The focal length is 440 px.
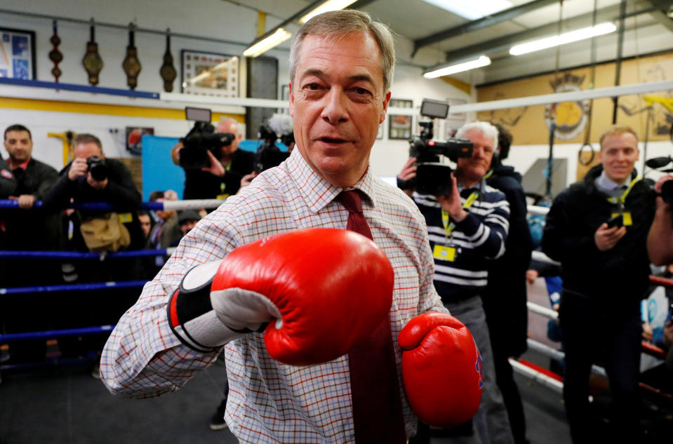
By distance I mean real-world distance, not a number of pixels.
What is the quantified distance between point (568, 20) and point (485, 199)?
6950mm

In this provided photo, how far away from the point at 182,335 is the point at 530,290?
305 cm

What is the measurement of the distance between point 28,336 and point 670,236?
3369 millimetres

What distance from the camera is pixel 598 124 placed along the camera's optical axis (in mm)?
8227

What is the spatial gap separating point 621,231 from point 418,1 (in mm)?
6750

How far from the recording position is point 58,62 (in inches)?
261

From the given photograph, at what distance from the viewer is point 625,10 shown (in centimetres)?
645

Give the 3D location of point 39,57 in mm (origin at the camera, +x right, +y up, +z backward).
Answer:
(-4474, 2475, -6629)

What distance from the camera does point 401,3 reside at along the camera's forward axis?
7.58m

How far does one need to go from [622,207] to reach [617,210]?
0.9 inches

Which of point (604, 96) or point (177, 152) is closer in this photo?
point (604, 96)

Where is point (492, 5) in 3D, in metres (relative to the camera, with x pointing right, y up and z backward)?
(2.61, 3.60, -7.32)

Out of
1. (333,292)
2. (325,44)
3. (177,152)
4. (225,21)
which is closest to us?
(333,292)

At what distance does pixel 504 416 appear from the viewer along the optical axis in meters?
1.91

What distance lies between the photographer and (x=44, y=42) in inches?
262

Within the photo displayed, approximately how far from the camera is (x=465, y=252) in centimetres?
192

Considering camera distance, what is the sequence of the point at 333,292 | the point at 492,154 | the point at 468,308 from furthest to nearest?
the point at 492,154
the point at 468,308
the point at 333,292

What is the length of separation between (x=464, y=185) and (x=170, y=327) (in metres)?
1.73

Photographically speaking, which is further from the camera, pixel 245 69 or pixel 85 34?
pixel 245 69

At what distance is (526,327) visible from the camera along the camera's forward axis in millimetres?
2143

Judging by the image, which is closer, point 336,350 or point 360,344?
point 336,350

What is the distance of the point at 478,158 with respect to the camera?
204 cm

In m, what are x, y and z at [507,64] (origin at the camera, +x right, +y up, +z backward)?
(3.78, 3.47, -9.71)
